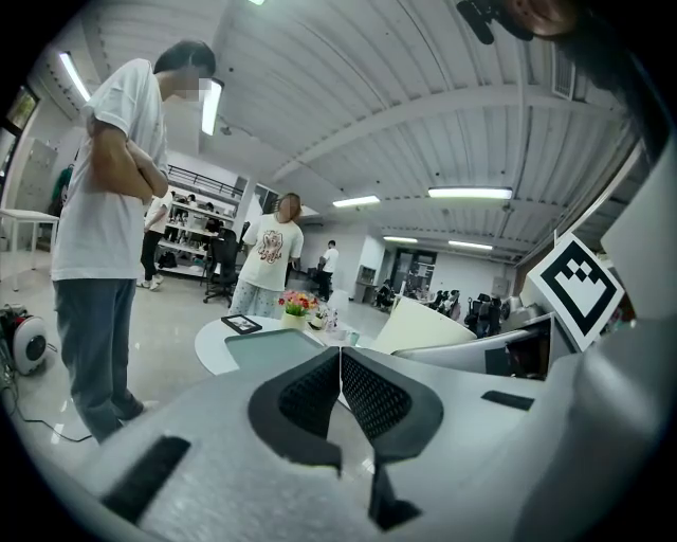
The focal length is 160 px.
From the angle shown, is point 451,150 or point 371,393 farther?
point 451,150

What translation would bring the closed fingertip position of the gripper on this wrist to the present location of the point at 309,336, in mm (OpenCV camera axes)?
(-145, 255, 593)

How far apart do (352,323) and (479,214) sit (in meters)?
3.689

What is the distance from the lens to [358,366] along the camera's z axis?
0.280 ft

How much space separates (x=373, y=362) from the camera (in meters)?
0.084

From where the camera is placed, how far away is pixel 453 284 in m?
4.844

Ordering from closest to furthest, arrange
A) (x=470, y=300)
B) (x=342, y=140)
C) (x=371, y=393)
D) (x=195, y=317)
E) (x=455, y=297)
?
(x=371, y=393), (x=195, y=317), (x=342, y=140), (x=455, y=297), (x=470, y=300)

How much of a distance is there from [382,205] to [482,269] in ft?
13.647

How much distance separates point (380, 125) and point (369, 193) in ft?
6.729

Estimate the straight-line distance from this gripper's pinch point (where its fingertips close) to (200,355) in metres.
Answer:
0.514

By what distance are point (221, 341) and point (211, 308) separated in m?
2.052

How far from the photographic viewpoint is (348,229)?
5596 millimetres

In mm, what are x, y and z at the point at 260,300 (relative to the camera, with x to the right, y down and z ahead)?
(-688, 269, 1312)

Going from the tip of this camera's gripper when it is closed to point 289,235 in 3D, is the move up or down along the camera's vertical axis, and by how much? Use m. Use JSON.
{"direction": "up", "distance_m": 0.339}

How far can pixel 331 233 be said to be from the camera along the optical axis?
232.57 inches

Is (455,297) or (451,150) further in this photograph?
(455,297)

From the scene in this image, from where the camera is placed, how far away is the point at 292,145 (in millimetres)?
2351

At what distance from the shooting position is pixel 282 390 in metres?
0.058

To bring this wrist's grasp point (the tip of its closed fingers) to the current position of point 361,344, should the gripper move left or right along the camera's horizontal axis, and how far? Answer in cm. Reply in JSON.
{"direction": "right", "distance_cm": 16.9}

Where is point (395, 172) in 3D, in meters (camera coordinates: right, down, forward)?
(1.003, -1.747, 2.509)

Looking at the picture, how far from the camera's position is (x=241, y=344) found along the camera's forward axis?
1.582 ft

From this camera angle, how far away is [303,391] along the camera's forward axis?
0.226 feet

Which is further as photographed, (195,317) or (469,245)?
(469,245)

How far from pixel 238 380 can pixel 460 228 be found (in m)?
5.184

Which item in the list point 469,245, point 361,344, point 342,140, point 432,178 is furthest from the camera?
point 469,245

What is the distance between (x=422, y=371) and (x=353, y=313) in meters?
3.913

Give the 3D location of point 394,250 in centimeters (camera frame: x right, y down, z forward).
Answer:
(203.9, -71.6, 570.9)
